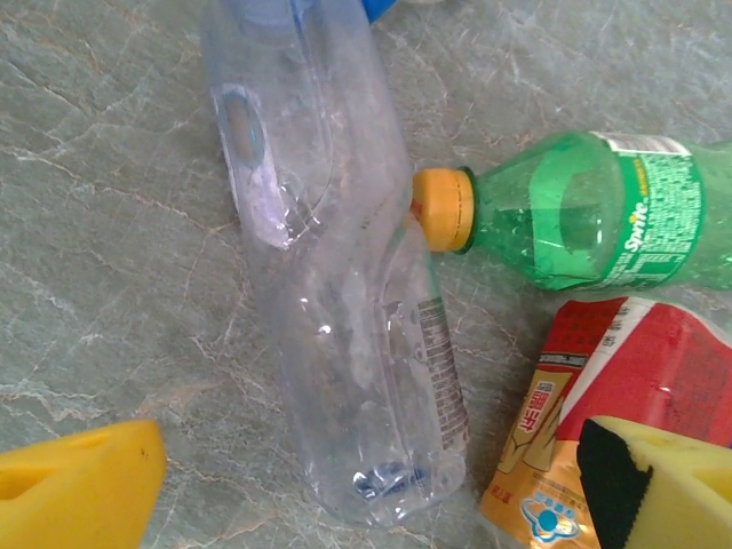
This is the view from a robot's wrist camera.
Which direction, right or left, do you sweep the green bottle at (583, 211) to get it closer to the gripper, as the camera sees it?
Left.
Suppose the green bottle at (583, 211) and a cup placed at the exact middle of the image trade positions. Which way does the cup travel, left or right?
Right.
